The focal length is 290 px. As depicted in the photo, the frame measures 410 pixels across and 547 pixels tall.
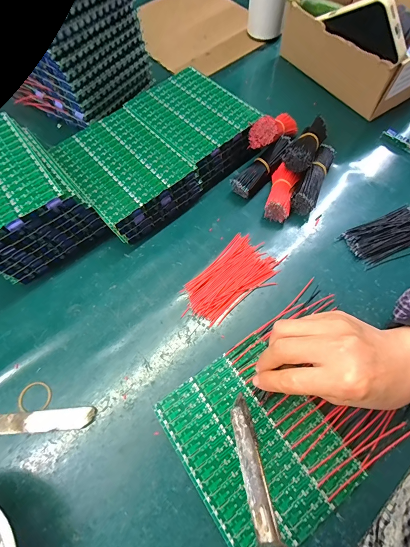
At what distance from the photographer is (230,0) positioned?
0.576m

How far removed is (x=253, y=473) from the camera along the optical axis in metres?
0.189

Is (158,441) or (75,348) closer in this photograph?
(158,441)

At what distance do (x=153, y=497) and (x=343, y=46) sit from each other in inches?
22.76

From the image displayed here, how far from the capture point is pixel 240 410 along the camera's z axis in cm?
22.4

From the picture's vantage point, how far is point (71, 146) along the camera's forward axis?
360 mm

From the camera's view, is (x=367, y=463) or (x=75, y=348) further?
(x=75, y=348)

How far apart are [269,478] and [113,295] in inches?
9.26

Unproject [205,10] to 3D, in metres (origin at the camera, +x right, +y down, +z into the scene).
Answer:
(0.000, -0.513, 0.557)

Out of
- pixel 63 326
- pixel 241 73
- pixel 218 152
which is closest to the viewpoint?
pixel 63 326

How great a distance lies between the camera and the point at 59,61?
0.343m

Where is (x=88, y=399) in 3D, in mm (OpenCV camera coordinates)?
(-115, 125, 282)

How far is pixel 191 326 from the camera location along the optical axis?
0.314m

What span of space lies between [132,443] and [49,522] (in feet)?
0.285

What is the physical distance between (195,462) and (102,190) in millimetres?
295

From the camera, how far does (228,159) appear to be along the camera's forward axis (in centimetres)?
39.1

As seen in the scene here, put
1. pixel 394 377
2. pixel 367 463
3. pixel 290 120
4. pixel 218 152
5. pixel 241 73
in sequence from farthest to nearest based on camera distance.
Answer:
1. pixel 241 73
2. pixel 290 120
3. pixel 218 152
4. pixel 367 463
5. pixel 394 377

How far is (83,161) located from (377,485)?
1.478 feet

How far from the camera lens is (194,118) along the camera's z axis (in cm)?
37.9

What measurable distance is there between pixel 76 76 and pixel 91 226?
7.81 inches

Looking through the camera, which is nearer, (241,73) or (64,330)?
(64,330)

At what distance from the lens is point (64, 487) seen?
25.2cm

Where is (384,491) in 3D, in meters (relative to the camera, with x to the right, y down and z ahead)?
(0.154, 0.187, 0.245)
